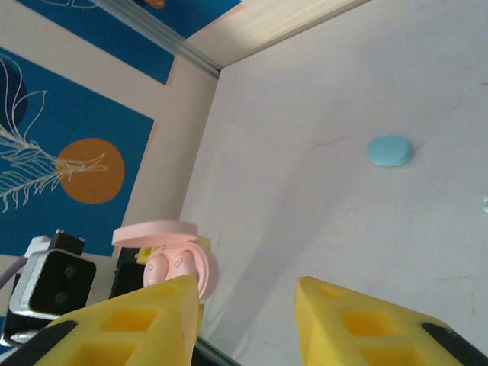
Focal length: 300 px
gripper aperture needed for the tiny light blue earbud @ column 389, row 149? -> 6.0 centimeters wide.
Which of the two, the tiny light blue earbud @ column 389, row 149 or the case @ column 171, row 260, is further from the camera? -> The tiny light blue earbud sits farther back.
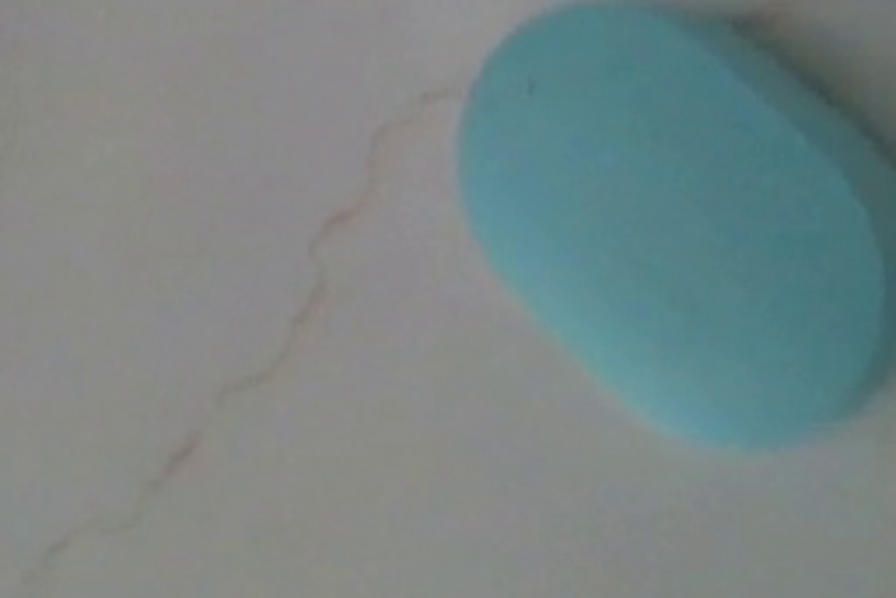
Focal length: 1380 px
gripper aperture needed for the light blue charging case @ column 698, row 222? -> 5.8 centimeters wide.
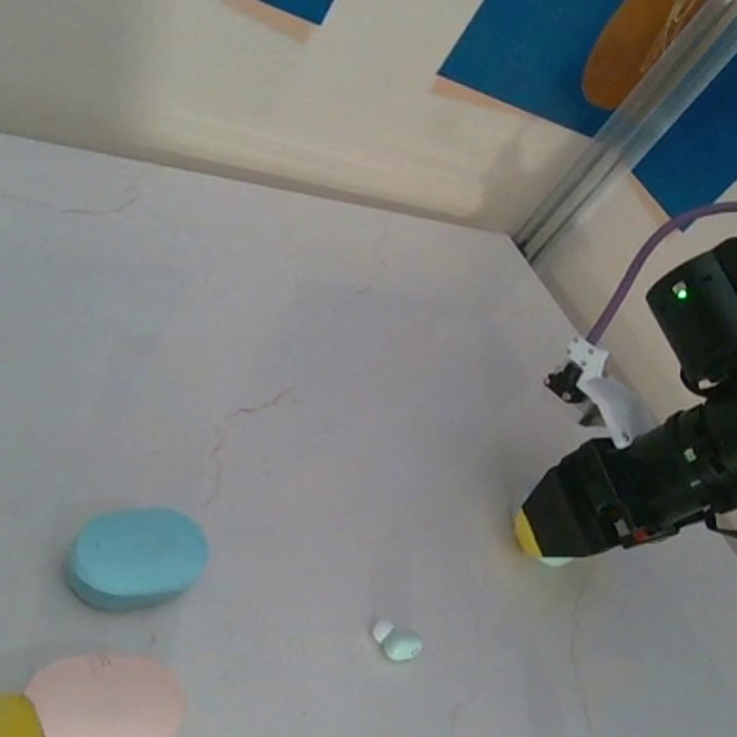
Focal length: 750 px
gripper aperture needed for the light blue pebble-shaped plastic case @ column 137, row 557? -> 5.9 centimeters wide.
